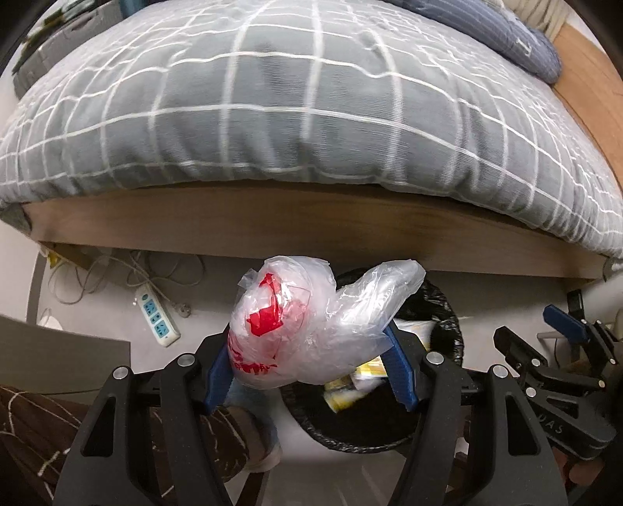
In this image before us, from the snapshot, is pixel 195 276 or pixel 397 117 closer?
pixel 397 117

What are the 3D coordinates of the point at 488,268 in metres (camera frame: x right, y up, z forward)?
(0.313, -0.022, 0.335)

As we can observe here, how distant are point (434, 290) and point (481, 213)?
17.1 cm

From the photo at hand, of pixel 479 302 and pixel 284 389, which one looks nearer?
pixel 284 389

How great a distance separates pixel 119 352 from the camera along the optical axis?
18.43 inches

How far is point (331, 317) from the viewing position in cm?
8.8

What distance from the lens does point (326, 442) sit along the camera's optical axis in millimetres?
249

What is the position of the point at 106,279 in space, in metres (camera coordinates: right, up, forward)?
(-0.623, -0.072, 0.536)

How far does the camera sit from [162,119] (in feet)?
0.352

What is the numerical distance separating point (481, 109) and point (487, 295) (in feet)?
2.408

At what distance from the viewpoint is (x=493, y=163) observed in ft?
0.404

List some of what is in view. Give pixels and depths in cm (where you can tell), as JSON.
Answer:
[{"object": "crumpled clear plastic bag", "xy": [296, 330]}, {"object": "grey checked duvet", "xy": [292, 105], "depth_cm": 11.0}, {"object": "white power strip", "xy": [157, 318], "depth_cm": 49.9}, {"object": "black liner", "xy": [350, 440], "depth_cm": 26.2}]

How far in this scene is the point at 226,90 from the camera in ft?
0.346

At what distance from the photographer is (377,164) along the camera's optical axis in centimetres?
12.6

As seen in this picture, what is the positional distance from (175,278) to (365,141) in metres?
0.604

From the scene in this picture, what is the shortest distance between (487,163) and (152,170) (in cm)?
23.2

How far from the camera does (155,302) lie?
1.678 ft
